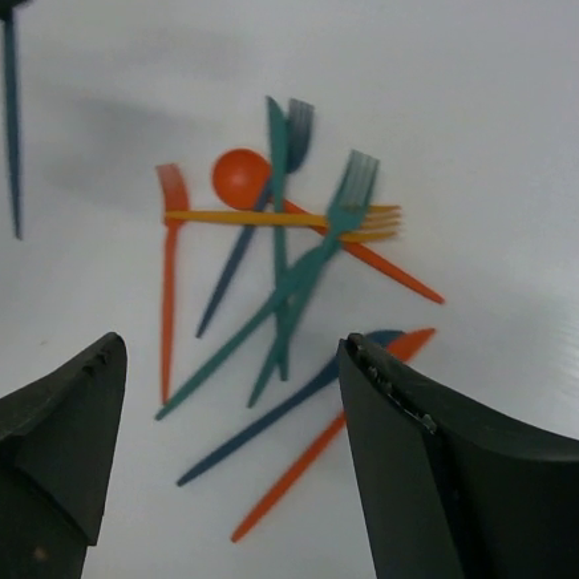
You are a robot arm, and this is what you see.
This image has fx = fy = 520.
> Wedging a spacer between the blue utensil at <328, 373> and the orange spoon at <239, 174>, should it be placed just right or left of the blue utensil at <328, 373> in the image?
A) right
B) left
B)
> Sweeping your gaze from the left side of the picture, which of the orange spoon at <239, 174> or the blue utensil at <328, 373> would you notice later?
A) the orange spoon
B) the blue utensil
B)
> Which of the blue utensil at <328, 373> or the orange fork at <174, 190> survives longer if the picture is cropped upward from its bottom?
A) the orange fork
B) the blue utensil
A)
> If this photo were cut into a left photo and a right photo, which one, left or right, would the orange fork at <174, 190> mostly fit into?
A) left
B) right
A)
